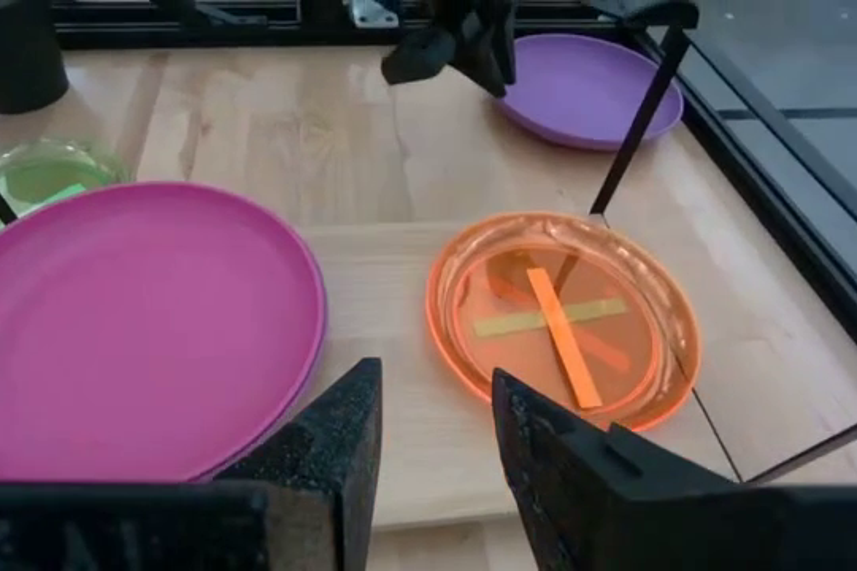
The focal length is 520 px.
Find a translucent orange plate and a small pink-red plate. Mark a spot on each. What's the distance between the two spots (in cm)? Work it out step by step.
Translucent orange plate: at (616, 348), depth ≈ 29.5 cm
Small pink-red plate: at (118, 340), depth ≈ 27.6 cm
Offset across the image ≈ 27.7 cm
Depth offset = 29.5 - 27.6 = 1.9 cm
Straight-line distance = √(offset across the image² + depth offset²) = √(27.7² + 1.9²) = 27.8 cm
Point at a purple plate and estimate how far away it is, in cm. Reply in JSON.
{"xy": [573, 100], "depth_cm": 51.4}
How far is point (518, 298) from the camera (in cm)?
31.4
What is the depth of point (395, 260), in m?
0.334
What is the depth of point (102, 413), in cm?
24.9
